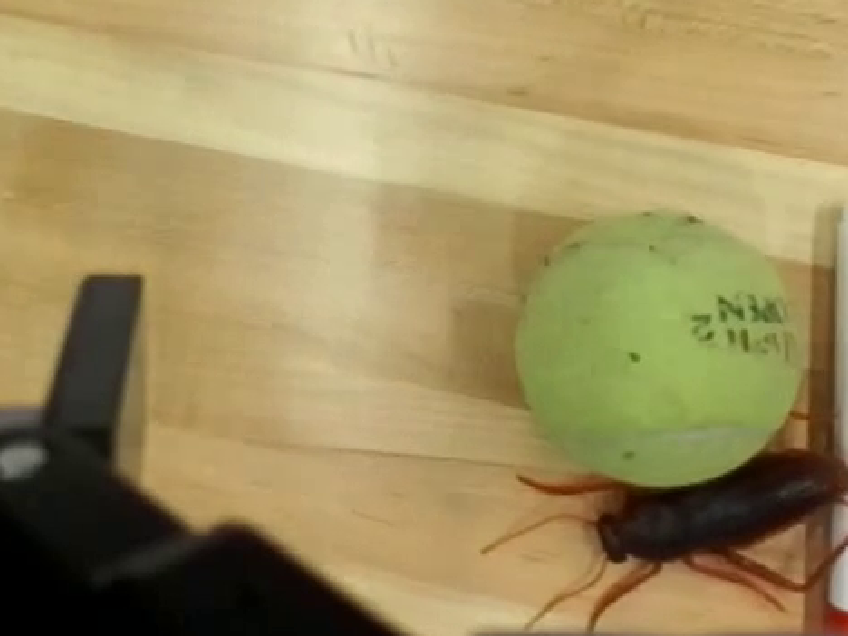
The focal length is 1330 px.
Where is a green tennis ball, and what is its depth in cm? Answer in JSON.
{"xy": [655, 339], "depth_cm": 28.4}
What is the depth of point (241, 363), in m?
0.370
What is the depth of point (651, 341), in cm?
28.5
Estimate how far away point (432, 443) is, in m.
0.361
